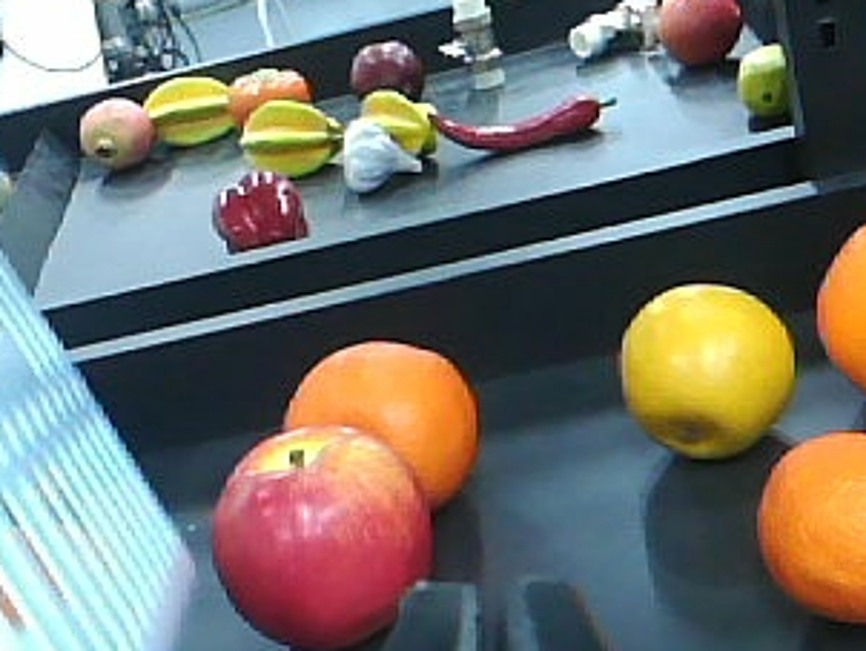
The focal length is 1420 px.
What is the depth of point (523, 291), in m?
0.83
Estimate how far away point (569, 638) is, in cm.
10.6
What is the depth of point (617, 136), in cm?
123.4
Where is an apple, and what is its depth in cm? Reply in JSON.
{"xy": [322, 529], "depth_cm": 59.0}
